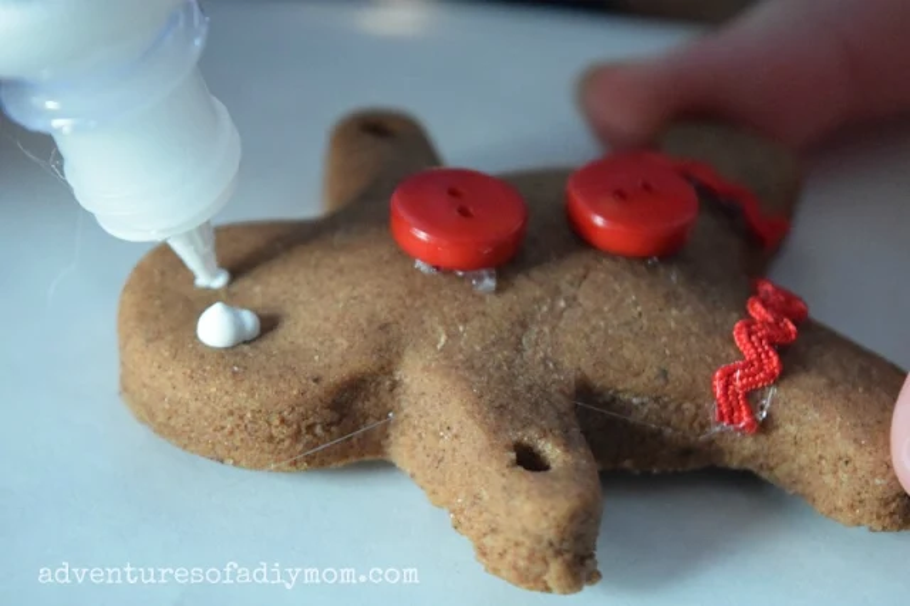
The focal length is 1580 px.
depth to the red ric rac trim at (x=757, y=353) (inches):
6.3
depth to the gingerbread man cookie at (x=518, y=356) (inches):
6.2
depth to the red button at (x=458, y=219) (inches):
6.4
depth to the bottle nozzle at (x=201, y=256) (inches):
6.5
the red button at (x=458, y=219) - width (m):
0.014
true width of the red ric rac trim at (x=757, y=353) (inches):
0.2
